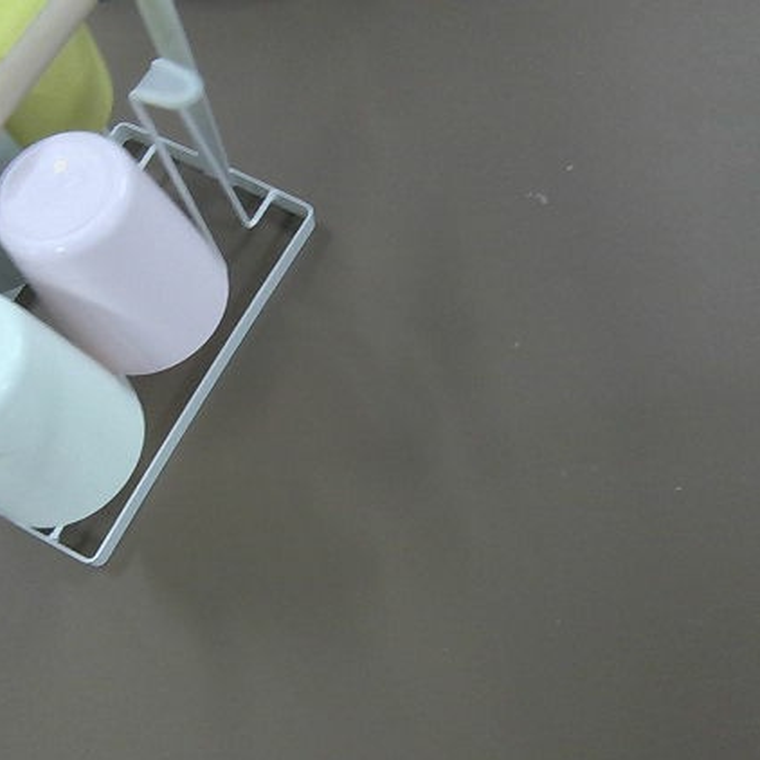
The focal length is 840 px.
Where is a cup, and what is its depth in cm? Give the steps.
Location: (121, 269)
Endpoints: (21, 153), (192, 353)
Span in pixels = √((192 - 21)² + (353 - 153)²) = 263 px
Physical span ≈ 10.1 cm
Depth = focal length · physical span / span in pixels = 840 · 10.1 / 263 = 32.3 cm
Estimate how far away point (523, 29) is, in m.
0.503
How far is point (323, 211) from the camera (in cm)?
47.5
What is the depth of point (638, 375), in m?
0.434
